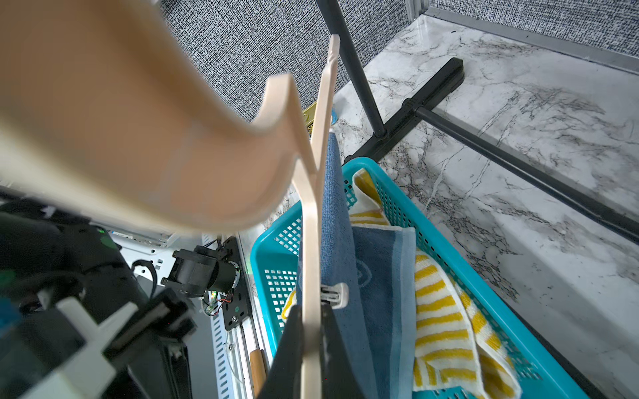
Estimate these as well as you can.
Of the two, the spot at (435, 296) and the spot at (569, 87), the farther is the spot at (569, 87).
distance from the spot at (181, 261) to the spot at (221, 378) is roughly 24 centimetres
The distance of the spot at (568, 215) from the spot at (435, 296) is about 22 centimetres.
